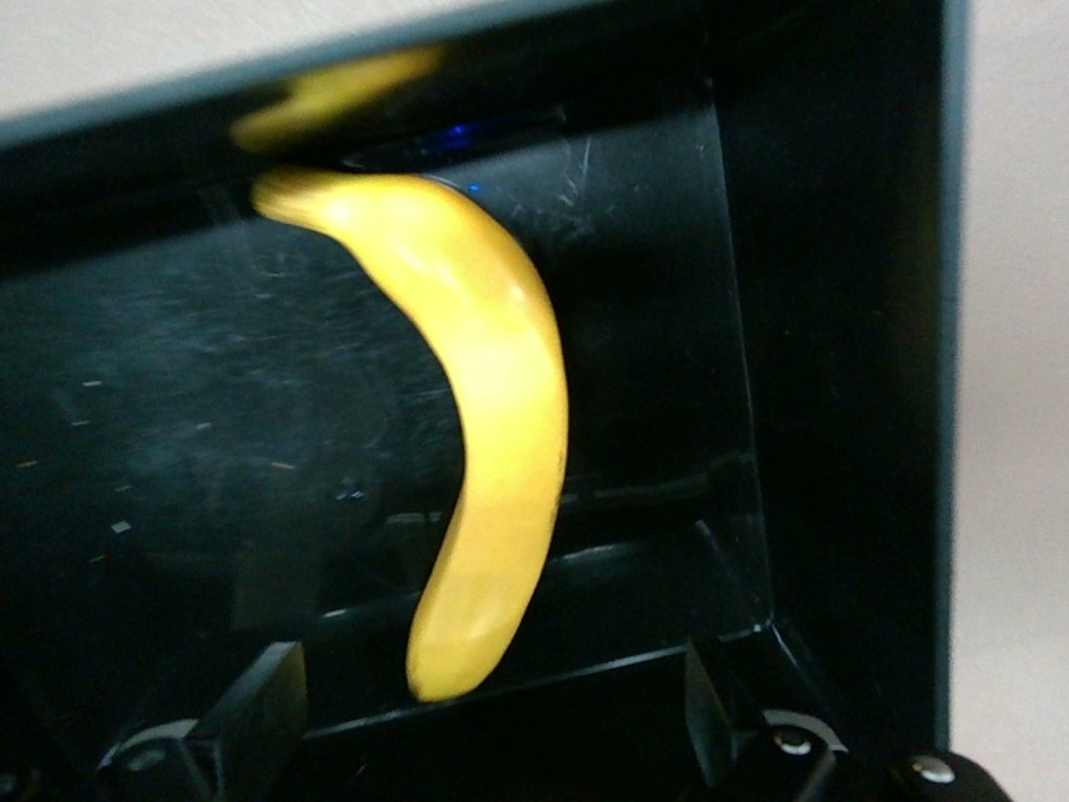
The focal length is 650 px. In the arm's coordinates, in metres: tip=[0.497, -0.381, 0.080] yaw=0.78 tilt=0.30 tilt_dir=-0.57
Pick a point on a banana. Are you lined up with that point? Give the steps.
Banana: pixel (495, 453)
Spot straight below the gripper: (496, 551)
Error right in the picture ~ 0.001 m
Error up in the picture ~ 0.035 m
Picture right, in the arm's axes = (cos(yaw), sin(yaw)) = (cos(0.78), sin(0.78)) = (0.711, 0.703)
Picture up, in the arm's axes = (-sin(yaw), cos(yaw)) = (-0.703, 0.711)
Move = error right * picture right + error up * picture up = 0.001 * (0.711, 0.703) + 0.035 * (-0.703, 0.711) = (-0.024, 0.026) m
Target = tip + move = (0.497, -0.381) + (-0.024, 0.026) = (0.473, -0.355) m
Distance to move = sqrt((-0.024)**2 + 0.026**2) = 0.035 m
Lined up (within 0.02 m)? 0.035 >= 0.02, so no
